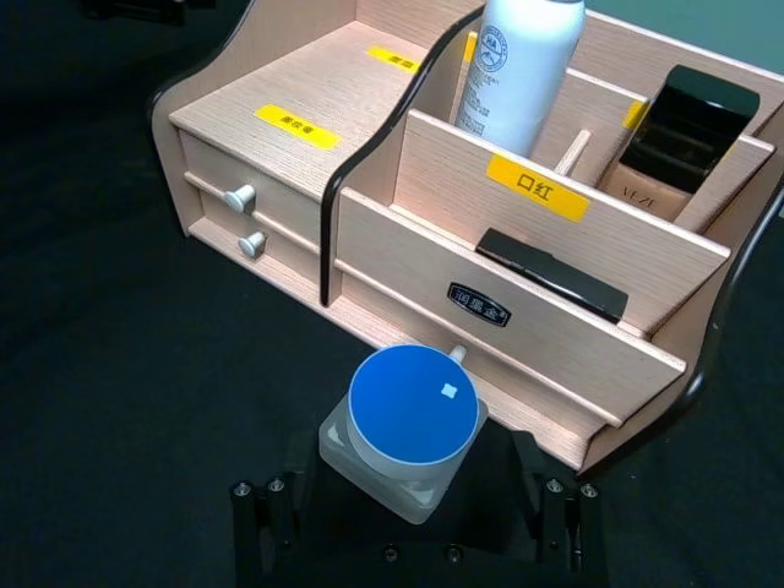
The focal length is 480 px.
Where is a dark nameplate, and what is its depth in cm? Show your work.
Pixel: (479, 304)
Edge pixels: (449, 287), (507, 322)
Apparent span = sqrt((507 - 449)**2 + (322 - 287)**2) = 68 px
Physical span ~ 3.0 cm
Distance = focal length * physical span / apparent span = 480 * 3.0 / 68 = 21.2 cm
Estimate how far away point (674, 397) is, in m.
0.176
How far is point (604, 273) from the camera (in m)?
0.235
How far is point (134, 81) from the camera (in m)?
0.412
